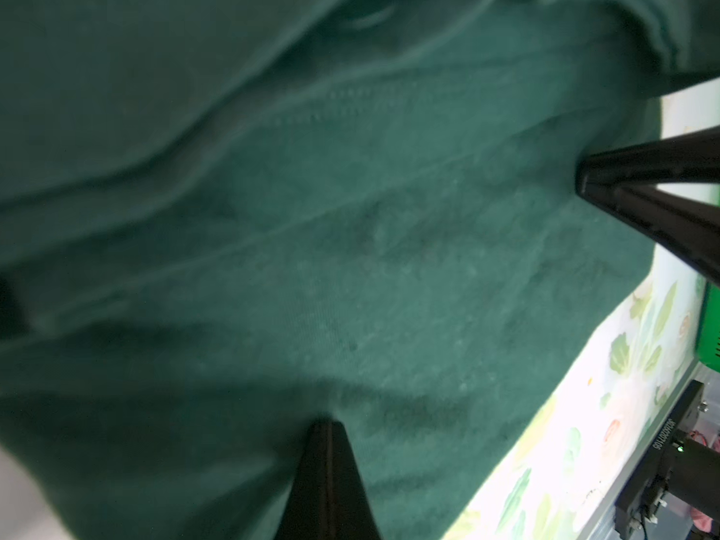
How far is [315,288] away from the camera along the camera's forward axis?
0.085m

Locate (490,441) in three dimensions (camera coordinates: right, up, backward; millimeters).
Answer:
(56, -70, -151)

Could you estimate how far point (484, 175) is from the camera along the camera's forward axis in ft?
0.340

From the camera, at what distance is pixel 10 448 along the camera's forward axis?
6.1 cm

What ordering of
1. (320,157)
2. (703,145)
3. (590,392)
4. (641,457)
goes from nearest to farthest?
(320,157) → (703,145) → (590,392) → (641,457)

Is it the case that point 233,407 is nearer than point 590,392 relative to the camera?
Yes

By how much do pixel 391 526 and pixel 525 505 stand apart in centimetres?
15.6

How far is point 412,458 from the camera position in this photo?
0.122 meters

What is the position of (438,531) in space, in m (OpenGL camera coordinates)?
(0.032, -0.104, -0.147)

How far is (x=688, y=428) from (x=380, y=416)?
1.604 ft

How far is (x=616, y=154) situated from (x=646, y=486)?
0.417 m

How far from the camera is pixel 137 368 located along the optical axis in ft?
0.229

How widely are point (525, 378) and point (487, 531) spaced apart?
4.56 inches

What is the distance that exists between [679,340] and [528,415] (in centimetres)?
30.6

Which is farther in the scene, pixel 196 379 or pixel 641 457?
pixel 641 457

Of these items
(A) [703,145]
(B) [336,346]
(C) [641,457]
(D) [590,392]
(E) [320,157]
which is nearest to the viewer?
(E) [320,157]

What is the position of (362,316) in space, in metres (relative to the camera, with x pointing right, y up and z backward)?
(0.000, -0.012, -0.095)

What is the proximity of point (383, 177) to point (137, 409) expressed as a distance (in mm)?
76

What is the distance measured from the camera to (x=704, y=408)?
43.2 centimetres

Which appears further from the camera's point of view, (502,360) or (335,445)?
(502,360)

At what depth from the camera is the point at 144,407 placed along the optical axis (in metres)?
0.072

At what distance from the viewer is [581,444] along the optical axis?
271mm

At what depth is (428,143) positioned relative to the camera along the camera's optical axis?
8.4 centimetres
